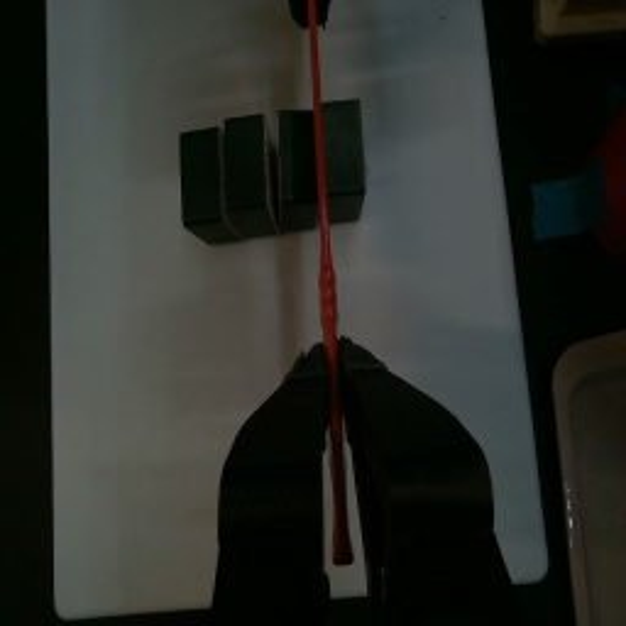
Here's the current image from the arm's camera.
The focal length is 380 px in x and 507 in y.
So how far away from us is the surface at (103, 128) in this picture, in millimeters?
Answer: 244 mm
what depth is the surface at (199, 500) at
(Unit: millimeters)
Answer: 216 mm
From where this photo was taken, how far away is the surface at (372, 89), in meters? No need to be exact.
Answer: 0.23 m
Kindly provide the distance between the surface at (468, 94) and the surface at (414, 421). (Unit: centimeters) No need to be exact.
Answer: 19 cm
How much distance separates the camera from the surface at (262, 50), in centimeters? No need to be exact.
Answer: 24 cm
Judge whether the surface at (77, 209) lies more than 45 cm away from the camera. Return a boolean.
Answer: false
